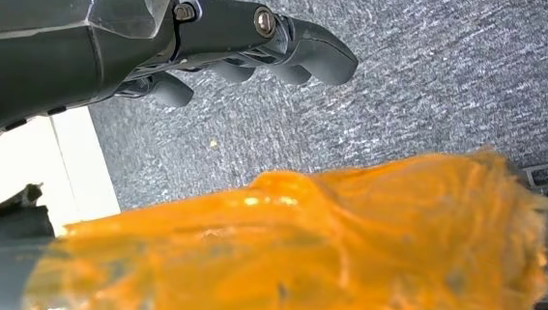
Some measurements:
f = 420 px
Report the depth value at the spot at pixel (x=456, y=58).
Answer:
About 642 millimetres.
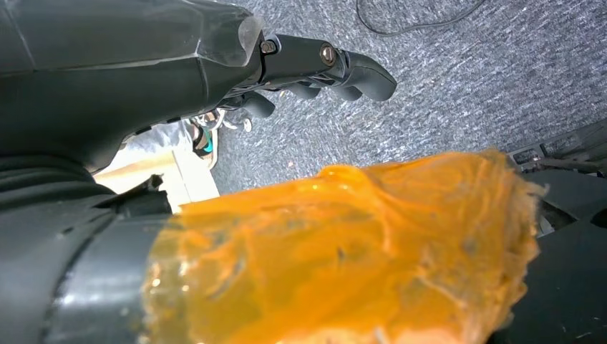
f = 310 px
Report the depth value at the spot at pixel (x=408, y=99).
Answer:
About 703 millimetres.
